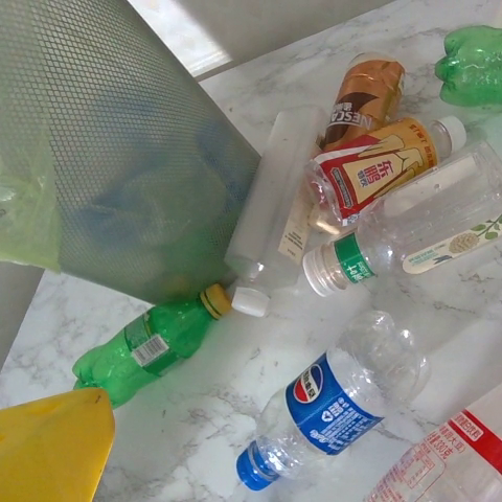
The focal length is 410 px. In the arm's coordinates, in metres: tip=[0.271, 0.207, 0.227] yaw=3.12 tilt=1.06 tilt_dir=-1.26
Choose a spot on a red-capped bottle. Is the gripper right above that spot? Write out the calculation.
Red-capped bottle: at (477, 434)
Where the gripper would land: (470, 463)
Error right in the image: about 0.006 m
Error up in the image: about 0.014 m
Image right, in the arm's axes = (cos(yaw), sin(yaw)) = (cos(3.12), sin(3.12)) = (-1.000, 0.022)
Image up, in the arm's axes = (-sin(yaw), cos(yaw)) = (-0.022, -1.000)
Move = error right * image right + error up * image up = 0.006 * (-1.000, 0.022) + 0.014 * (-0.022, -1.000) = (-0.006, -0.014) m
Goal = tip + move = (0.271, 0.207) + (-0.006, -0.014) = (0.265, 0.193) m
Length of the move = sqrt((-0.006)^2 + (-0.014)^2) = 0.015 m
Lined up (within 0.02 m)? 0.015 < 0.02, so yes
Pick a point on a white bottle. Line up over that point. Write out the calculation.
White bottle: at (273, 199)
Where the gripper would land: (470, 463)
Error right in the image: about -0.129 m
Error up in the image: about 0.218 m
Image right, in the arm's axes = (cos(yaw), sin(yaw)) = (cos(3.12), sin(3.12)) = (-1.000, 0.022)
Image up, in the arm's axes = (-sin(yaw), cos(yaw)) = (-0.022, -1.000)
Move = error right * image right + error up * image up = -0.129 * (-1.000, 0.022) + 0.218 * (-0.022, -1.000) = (0.124, -0.221) m
Goal = tip + move = (0.271, 0.207) + (0.124, -0.221) = (0.395, -0.014) m
Length of the move = sqrt(0.124^2 + (-0.221)^2) = 0.253 m
Lined up already (within 0.02 m)? 0.253 >= 0.02, so no
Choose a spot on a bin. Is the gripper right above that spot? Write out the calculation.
Bin: at (111, 157)
Where the gripper would land: (470, 463)
Error right in the image: about -0.171 m
Error up in the image: about 0.183 m
Image right, in the arm's axes = (cos(yaw), sin(yaw)) = (cos(3.12), sin(3.12)) = (-1.000, 0.022)
Image up, in the arm's axes = (-sin(yaw), cos(yaw)) = (-0.022, -1.000)
Move = error right * image right + error up * image up = -0.171 * (-1.000, 0.022) + 0.183 * (-0.022, -1.000) = (0.167, -0.187) m
Goal = tip + move = (0.271, 0.207) + (0.167, -0.187) = (0.438, 0.020) m
Length of the move = sqrt(0.167^2 + (-0.187)^2) = 0.251 m
Lined up (within 0.02 m)? 0.251 >= 0.02, so no
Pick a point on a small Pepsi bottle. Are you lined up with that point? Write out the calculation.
Small Pepsi bottle: at (325, 413)
Where the gripper would land: (470, 463)
Error right in the image: about -0.081 m
Error up in the image: about 0.030 m
Image right, in the arm's axes = (cos(yaw), sin(yaw)) = (cos(3.12), sin(3.12)) = (-1.000, 0.022)
Image up, in the arm's axes = (-sin(yaw), cos(yaw)) = (-0.022, -1.000)
Move = error right * image right + error up * image up = -0.081 * (-1.000, 0.022) + 0.030 * (-0.022, -1.000) = (0.080, -0.032) m
Goal = tip + move = (0.271, 0.207) + (0.080, -0.032) = (0.351, 0.175) m
Length of the move = sqrt(0.080^2 + (-0.032)^2) = 0.086 m
Lined up (within 0.02 m)? 0.086 >= 0.02, so no
